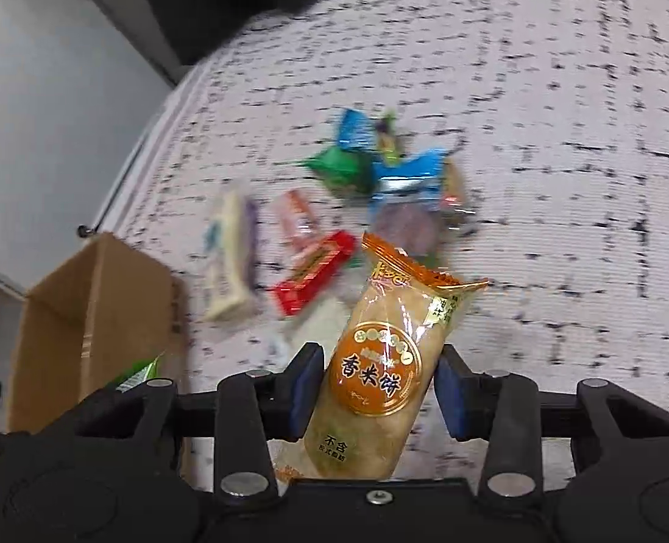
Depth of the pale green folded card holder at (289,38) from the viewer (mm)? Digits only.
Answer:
no pale green folded card holder in view
Can you tell how far pixel (79,7) is from the camera (mm)? Digits only.
Answer:
1196
closest to cam between pixel (81,290) and pixel (598,327)?
Answer:
pixel (598,327)
How far back from the lens is the orange rice cracker packet at (391,361) (mm)? Digits only.
Answer:
123
